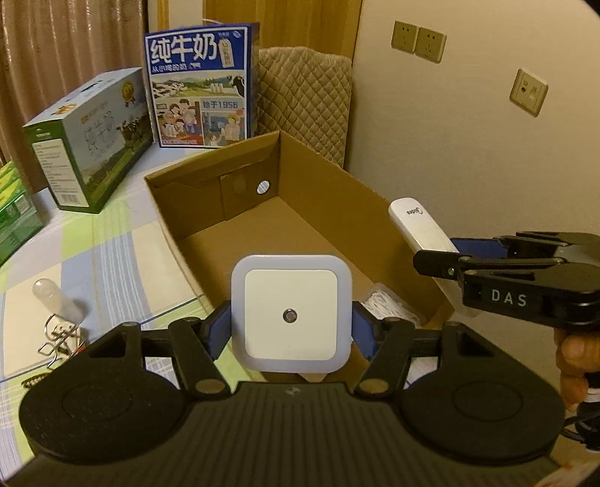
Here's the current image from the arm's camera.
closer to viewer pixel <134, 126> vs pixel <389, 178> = pixel <134, 126>
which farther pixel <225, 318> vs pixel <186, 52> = pixel <186, 52>
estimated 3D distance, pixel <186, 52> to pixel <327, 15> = 45.9 cm
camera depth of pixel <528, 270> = 10.4 cm
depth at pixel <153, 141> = 61.4 cm
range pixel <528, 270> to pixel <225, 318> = 15.5 cm
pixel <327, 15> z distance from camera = 61.9 cm
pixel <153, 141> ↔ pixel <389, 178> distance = 74.2 cm
